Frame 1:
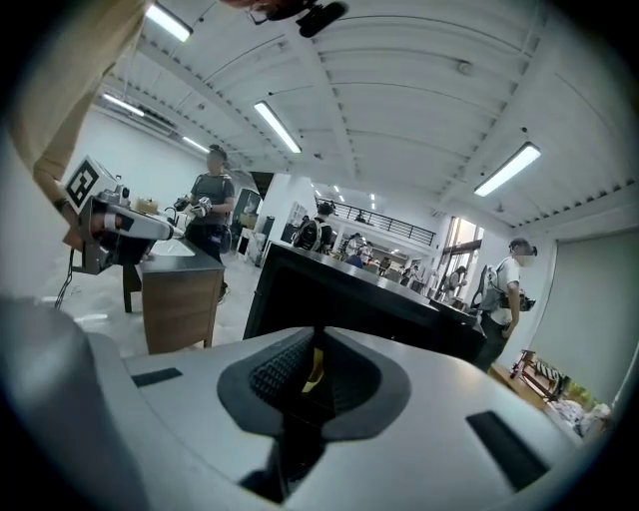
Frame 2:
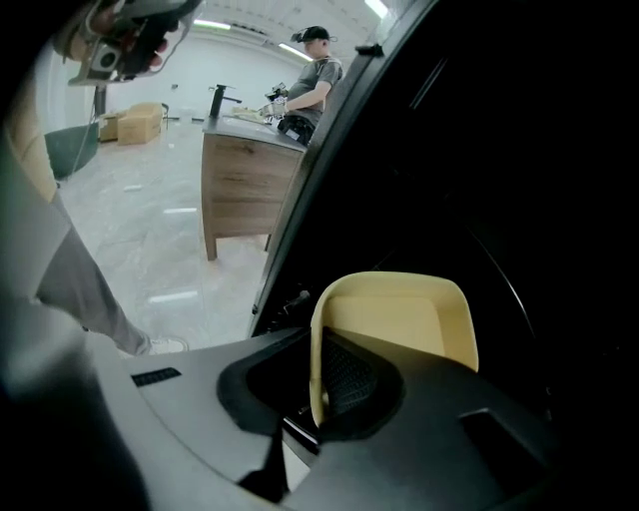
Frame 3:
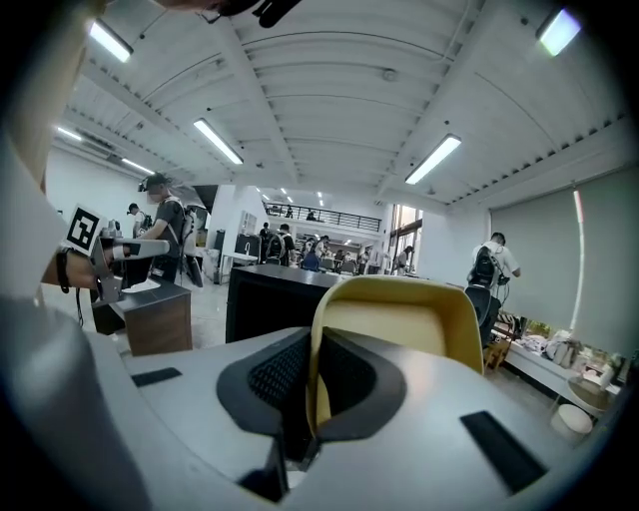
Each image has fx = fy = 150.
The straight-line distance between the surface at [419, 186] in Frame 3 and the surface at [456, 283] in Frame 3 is 2.31 metres.
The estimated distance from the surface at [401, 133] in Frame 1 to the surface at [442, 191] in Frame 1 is 1.56 metres.
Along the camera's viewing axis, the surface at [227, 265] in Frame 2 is 0.91 metres out.
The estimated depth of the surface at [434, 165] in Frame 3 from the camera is 1.50 metres.
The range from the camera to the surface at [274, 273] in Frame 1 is 0.29 metres.
